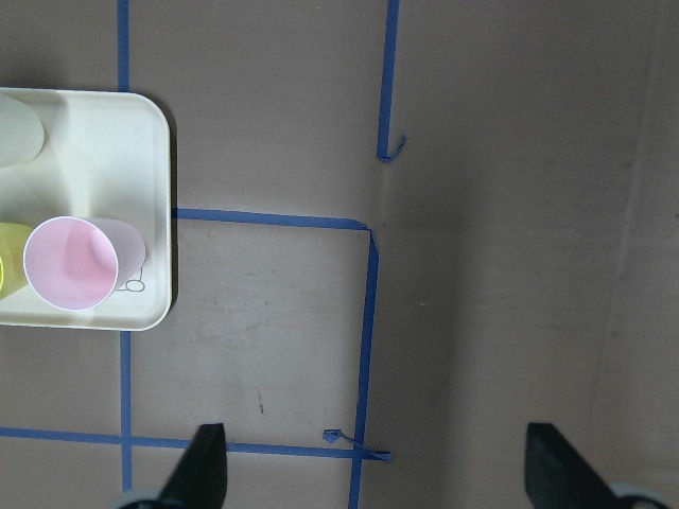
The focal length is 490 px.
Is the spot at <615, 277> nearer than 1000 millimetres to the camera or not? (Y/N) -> Y
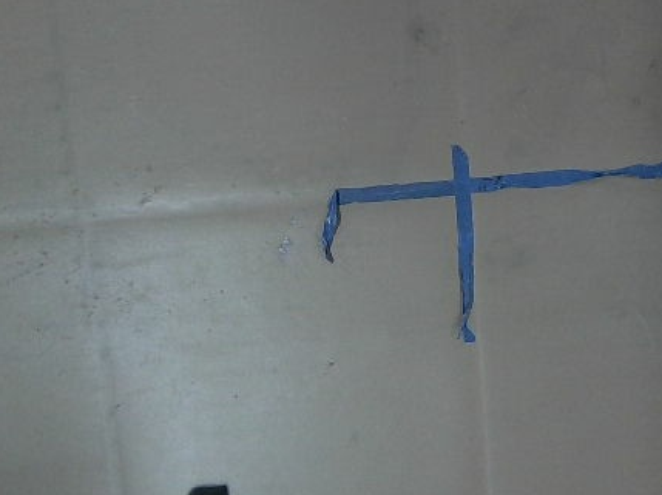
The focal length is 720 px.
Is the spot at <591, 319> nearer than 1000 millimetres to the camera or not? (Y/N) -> Y
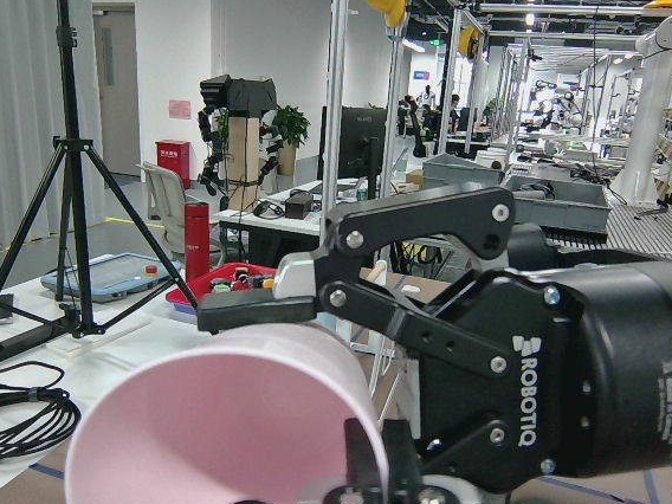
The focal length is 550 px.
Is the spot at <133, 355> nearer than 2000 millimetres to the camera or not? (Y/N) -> Y
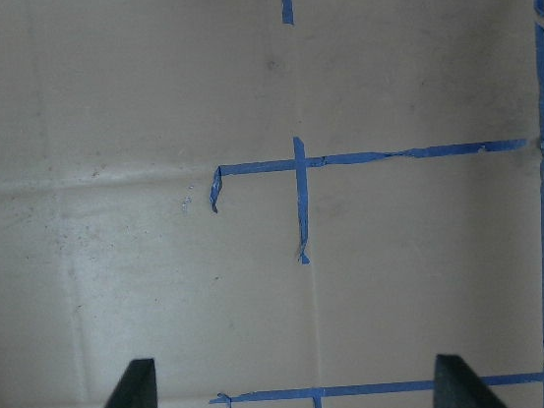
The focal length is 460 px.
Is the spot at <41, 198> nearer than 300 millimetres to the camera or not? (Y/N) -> N
